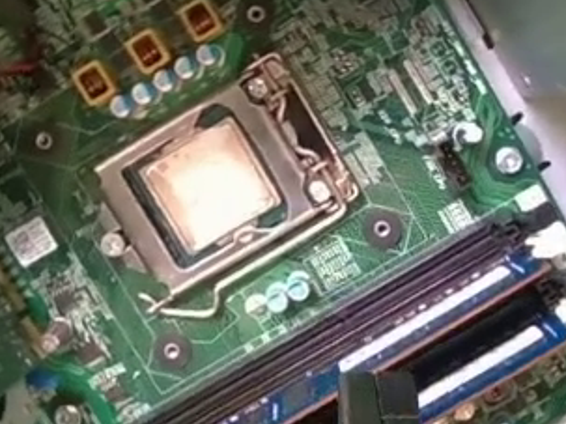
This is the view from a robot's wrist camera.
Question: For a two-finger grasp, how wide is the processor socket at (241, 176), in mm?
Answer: 67 millimeters

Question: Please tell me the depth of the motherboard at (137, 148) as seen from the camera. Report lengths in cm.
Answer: 22.0 centimeters

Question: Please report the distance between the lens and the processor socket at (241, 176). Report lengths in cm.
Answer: 21.9 centimeters

